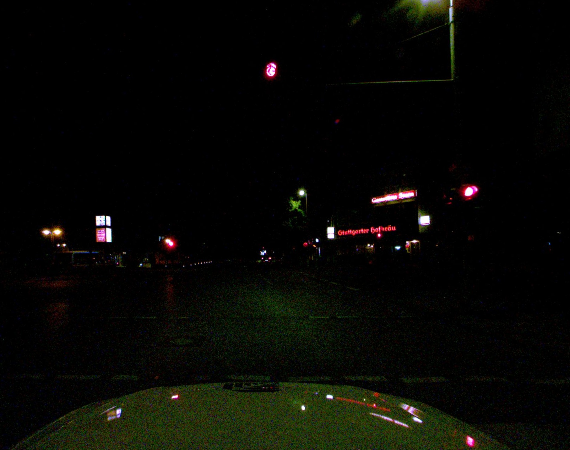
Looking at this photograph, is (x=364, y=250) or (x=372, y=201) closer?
(x=372, y=201)

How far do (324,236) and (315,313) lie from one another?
4262 centimetres

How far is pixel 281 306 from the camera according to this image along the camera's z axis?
989 centimetres

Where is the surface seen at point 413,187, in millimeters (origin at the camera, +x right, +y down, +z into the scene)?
(12309, -3518, 35391)

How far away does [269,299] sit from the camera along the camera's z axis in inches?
447

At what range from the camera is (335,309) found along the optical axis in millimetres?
9475

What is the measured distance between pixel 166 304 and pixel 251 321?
12.7 feet

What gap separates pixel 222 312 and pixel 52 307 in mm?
5902

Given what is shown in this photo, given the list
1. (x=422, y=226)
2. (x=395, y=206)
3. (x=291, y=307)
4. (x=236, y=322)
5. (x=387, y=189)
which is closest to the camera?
(x=236, y=322)

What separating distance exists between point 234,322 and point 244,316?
2.73 feet

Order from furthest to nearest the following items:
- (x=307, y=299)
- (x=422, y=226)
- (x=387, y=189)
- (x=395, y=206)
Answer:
(x=395, y=206) → (x=387, y=189) → (x=422, y=226) → (x=307, y=299)

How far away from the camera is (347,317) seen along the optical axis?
27.6 ft

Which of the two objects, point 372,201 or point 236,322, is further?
point 372,201

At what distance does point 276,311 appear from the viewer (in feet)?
29.3

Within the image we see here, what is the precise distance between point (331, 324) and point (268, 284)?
10.0m

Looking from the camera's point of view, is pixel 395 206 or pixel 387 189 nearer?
pixel 387 189

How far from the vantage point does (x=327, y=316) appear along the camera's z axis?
8424 mm

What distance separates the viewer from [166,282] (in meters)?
20.0

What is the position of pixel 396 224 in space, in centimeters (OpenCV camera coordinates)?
(1108, 3, 3638)

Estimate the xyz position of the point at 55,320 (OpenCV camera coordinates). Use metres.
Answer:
(-5.66, 2.31, 7.80)

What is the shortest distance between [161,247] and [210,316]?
36062 mm

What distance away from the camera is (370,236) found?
3817cm

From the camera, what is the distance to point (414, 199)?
115 ft
